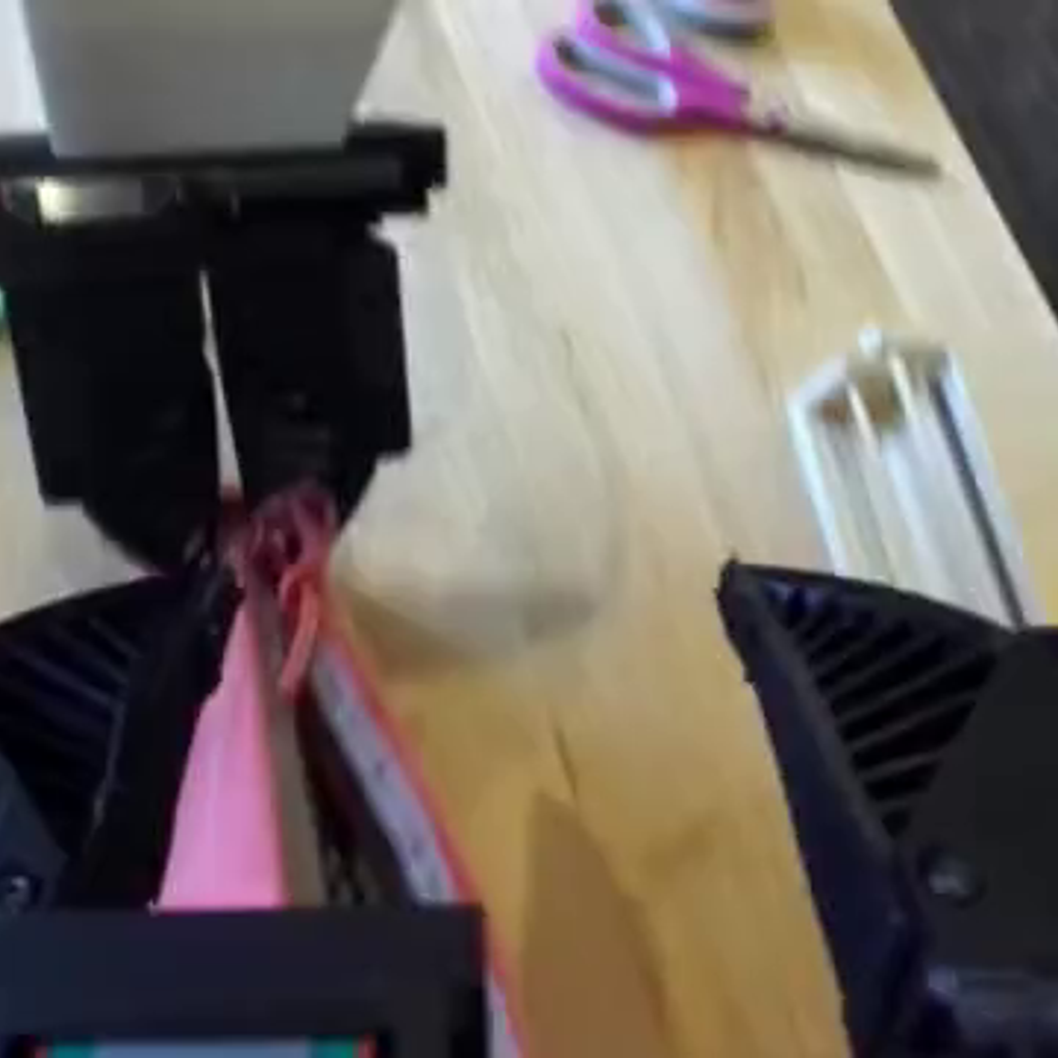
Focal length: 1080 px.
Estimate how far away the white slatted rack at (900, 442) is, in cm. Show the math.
Actual size ~ 6.6 cm
Edges: (814, 517), (985, 463)
Size in the image = sqrt((985 - 814)**2 + (517 - 463)**2) = 179 px
Depth = focal length * actual size / size in the image = 1080 * 6.6 / 179 = 39.8 cm
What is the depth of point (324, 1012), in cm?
9.1
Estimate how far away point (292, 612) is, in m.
0.26
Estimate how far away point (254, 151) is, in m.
0.21
